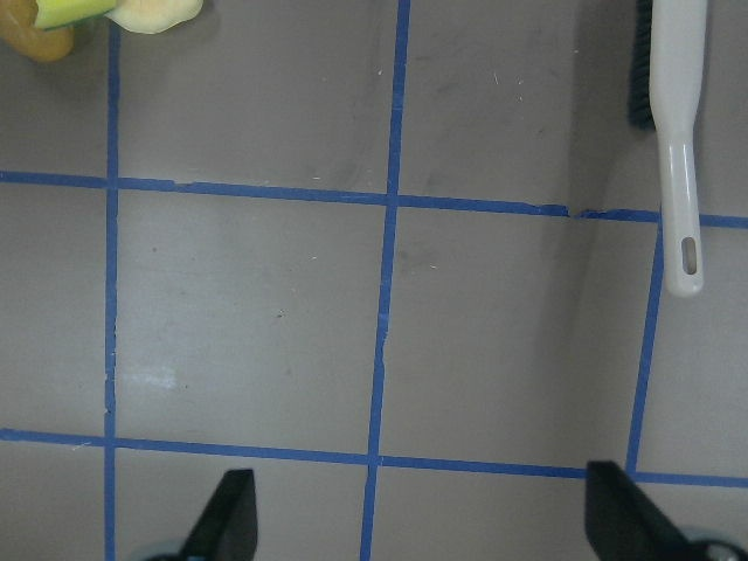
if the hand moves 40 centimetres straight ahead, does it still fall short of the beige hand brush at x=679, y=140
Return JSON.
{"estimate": false}
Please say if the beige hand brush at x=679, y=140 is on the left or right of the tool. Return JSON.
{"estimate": "right"}
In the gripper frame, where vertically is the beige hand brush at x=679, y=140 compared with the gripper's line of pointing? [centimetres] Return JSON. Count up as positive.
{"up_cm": 13.8}
